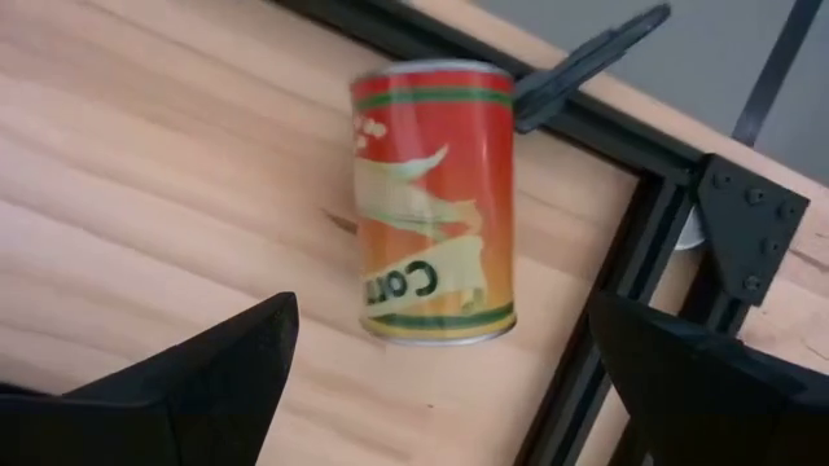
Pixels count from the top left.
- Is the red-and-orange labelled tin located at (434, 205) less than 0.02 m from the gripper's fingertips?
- no
